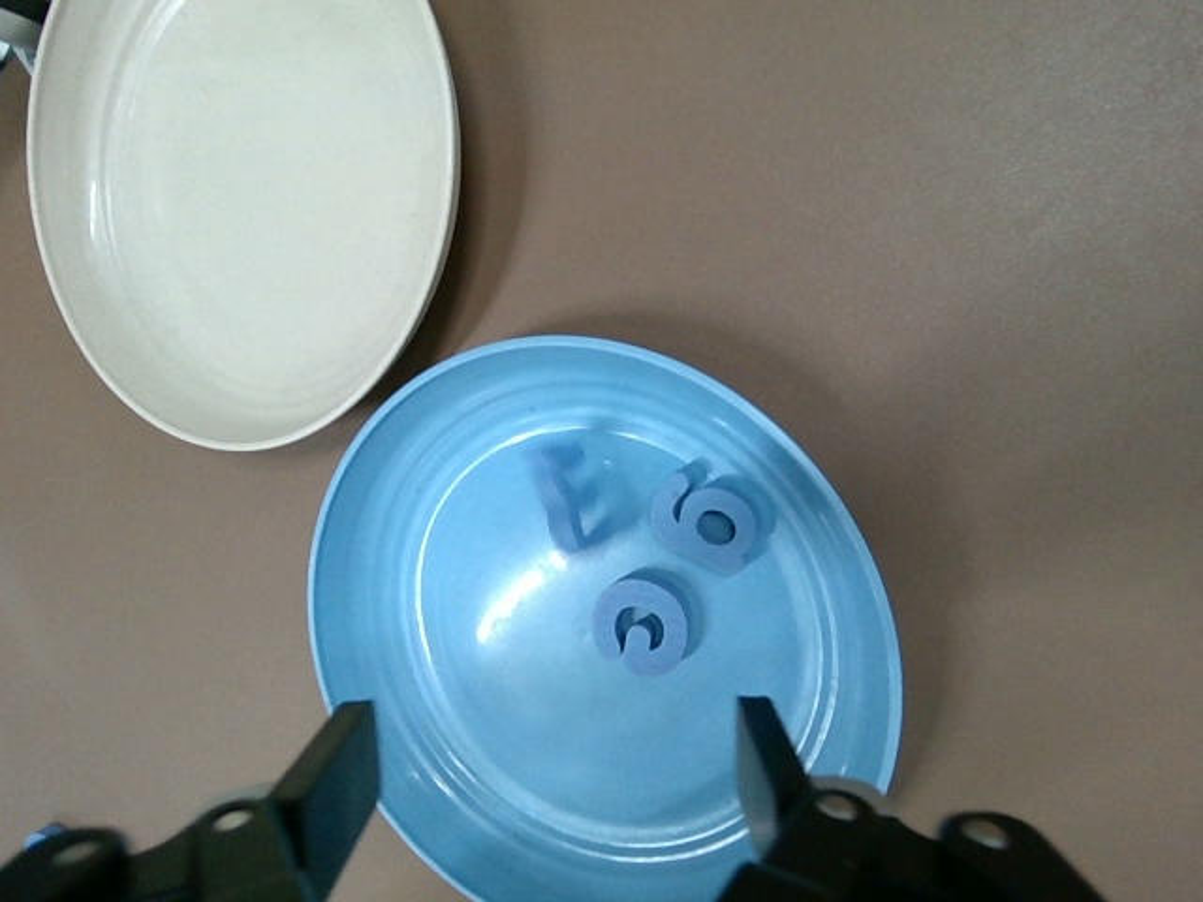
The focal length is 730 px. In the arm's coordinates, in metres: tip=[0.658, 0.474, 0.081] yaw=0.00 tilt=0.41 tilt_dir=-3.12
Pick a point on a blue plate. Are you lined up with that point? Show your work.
Blue plate: pixel (540, 474)
Where the gripper would land: (658, 617)
Offset right in the picture: about -0.044 m
Offset up in the picture: about 0.042 m
Picture right, in the arm's axes = (cos(yaw), sin(yaw)) = (cos(0.00), sin(0.00)) = (1.000, 0.000)
Picture up, in the arm's axes = (-sin(yaw), cos(yaw)) = (0.000, 1.000)
Move = offset right * picture right + offset up * picture up = -0.044 * (1.000, 0.000) + 0.042 * (0.000, 1.000) = (-0.044, 0.042) m
Target = tip + move = (0.658, 0.474) + (-0.044, 0.042) = (0.614, 0.516) m
Distance to move = sqrt((-0.044)^2 + 0.042^2) = 0.061 m
Lined up (within 0.02 m)? 0.061 >= 0.02, so no
